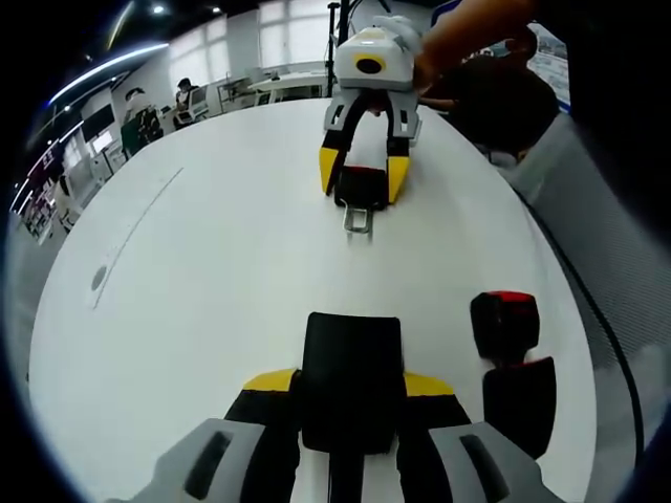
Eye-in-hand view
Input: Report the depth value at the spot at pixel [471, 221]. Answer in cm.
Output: About 20.7 cm from the camera.
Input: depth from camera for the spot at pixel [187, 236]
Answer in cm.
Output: Its depth is about 19.1 cm.
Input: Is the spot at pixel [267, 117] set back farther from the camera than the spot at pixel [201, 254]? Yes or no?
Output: Yes
